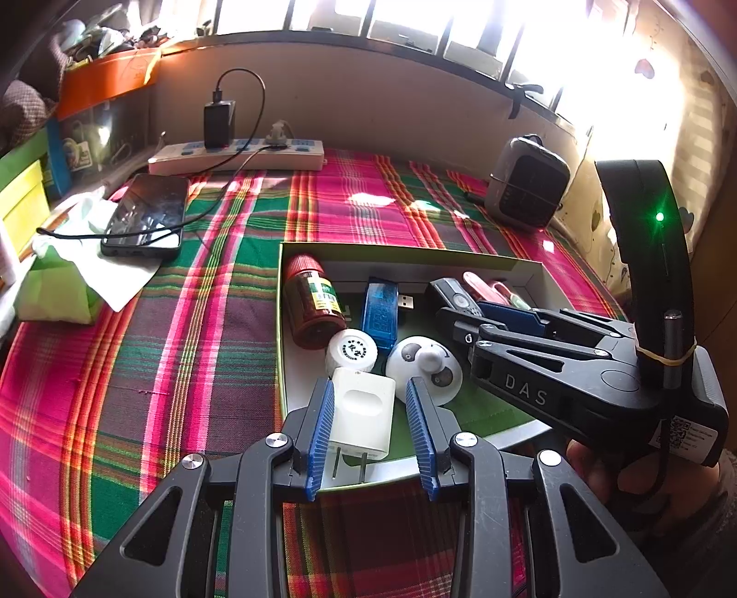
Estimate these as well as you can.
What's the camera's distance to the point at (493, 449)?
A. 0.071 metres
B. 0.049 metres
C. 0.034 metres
A
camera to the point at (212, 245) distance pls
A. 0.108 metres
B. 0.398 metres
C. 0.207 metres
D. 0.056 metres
C
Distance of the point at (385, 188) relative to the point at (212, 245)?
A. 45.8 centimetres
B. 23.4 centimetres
B
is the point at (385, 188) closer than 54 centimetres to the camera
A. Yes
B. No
A
